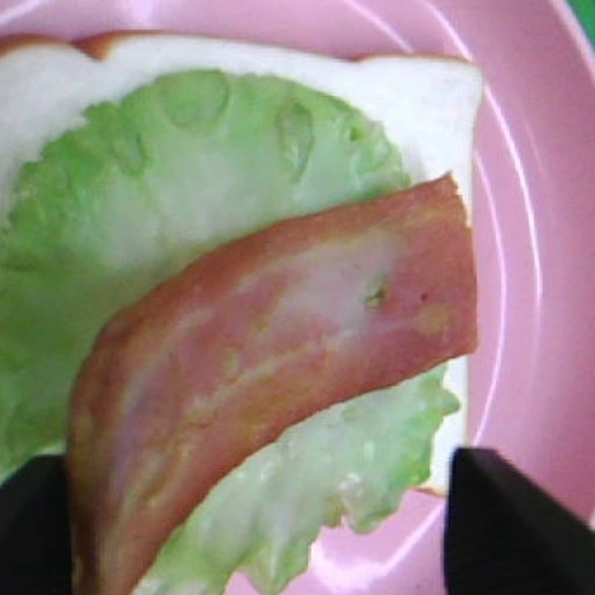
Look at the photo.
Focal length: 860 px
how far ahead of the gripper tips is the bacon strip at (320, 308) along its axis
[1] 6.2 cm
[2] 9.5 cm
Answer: 1
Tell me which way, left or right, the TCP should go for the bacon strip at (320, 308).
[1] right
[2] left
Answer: 1
